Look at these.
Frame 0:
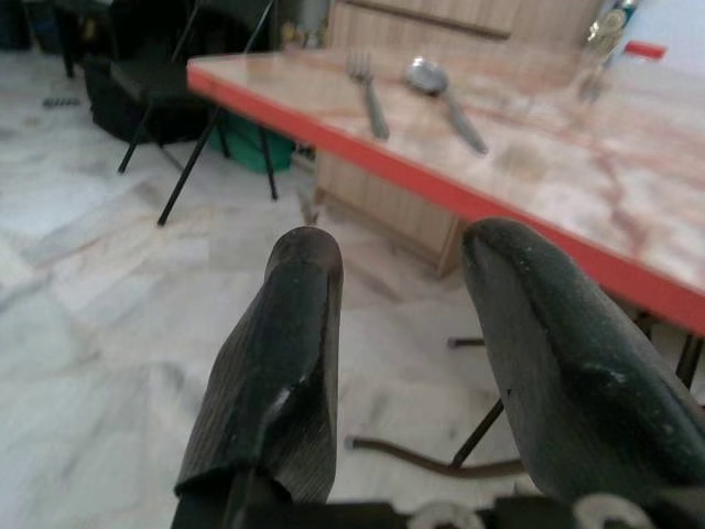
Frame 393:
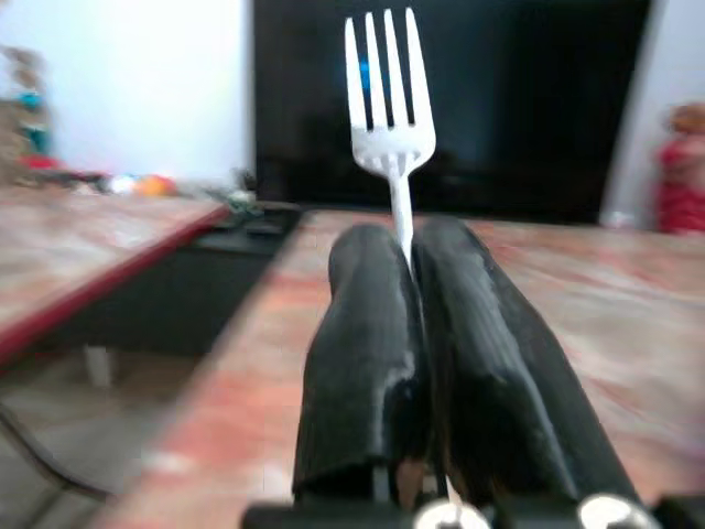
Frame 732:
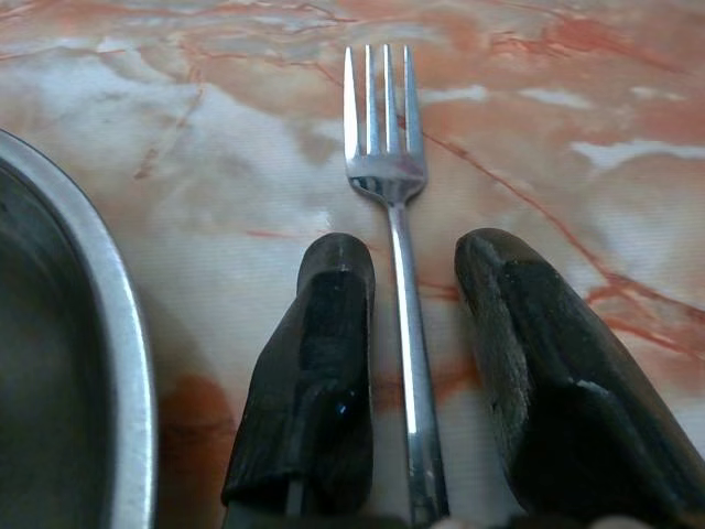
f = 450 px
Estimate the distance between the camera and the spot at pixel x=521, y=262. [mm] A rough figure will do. 92
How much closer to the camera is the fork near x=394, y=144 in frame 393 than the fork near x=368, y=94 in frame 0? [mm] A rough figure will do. 253
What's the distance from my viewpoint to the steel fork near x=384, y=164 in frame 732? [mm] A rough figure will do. 130
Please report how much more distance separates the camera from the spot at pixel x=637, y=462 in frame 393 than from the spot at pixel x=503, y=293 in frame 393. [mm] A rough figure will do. 208
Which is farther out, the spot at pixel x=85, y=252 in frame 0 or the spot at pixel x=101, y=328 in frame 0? spot at pixel x=85, y=252 in frame 0
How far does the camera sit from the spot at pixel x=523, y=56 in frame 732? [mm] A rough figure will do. 169
